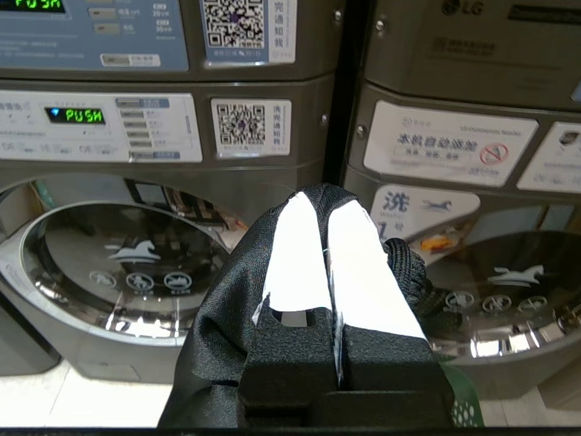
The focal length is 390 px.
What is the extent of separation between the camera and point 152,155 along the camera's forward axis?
20.87 inches

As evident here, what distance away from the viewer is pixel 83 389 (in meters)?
1.15

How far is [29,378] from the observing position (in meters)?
1.16

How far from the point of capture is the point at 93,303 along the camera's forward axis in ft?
2.76

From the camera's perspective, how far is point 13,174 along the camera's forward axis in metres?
0.56

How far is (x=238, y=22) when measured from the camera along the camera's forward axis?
415 millimetres

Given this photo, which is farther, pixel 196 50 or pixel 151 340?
pixel 151 340

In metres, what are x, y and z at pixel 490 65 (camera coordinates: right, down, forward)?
(0.212, -0.162, 0.420)

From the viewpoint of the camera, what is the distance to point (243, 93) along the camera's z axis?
477 mm

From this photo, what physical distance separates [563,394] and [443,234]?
919 millimetres

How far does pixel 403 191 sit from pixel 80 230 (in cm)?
53.8

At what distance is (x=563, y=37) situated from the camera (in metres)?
0.39

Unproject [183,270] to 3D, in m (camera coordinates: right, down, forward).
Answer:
(-0.208, 0.102, 0.764)

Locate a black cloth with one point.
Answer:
(226,315)

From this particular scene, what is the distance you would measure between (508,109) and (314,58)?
0.758ft

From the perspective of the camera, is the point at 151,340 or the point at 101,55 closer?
the point at 101,55

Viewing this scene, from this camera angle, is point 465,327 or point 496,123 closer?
point 496,123

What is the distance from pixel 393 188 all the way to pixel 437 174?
0.204 ft
